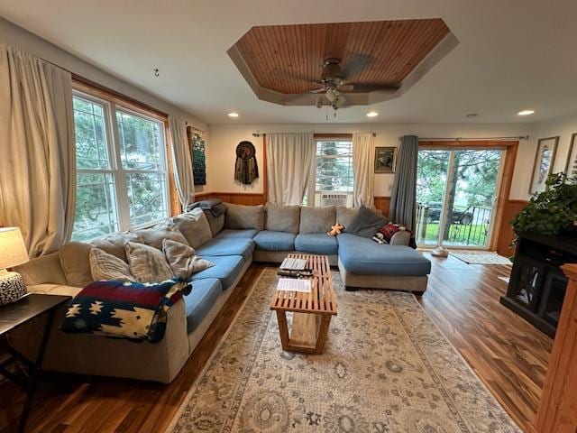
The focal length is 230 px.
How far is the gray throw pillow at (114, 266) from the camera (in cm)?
164.4
